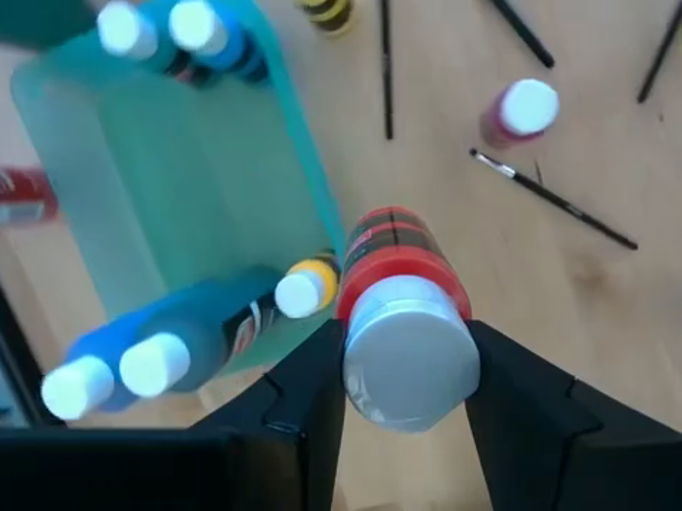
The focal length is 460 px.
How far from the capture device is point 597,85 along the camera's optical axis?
31.4cm

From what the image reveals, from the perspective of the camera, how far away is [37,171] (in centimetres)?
40.2

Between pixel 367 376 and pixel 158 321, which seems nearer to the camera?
pixel 367 376

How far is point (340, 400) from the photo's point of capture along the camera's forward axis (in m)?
0.088

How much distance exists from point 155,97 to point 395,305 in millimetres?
359

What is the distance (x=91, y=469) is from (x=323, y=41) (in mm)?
358

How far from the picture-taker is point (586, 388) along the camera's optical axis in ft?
0.226

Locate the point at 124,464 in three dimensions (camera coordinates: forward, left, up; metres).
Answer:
(0.036, 0.017, -0.016)

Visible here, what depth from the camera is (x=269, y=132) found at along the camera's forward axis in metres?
0.366

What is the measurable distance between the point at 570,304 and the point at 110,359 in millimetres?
315

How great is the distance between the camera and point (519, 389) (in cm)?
7.0

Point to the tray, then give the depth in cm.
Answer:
(171, 169), 38.7 cm

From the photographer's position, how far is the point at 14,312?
44.0 cm

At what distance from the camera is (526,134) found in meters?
0.243

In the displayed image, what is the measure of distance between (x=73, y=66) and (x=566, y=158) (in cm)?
36.4

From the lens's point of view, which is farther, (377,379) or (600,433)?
(377,379)

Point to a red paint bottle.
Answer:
[390, 259]

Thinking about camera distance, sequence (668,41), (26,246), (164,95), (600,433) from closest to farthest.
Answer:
(600,433) → (668,41) → (164,95) → (26,246)

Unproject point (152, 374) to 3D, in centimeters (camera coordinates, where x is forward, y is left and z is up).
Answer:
(23.1, 9.3, -5.9)
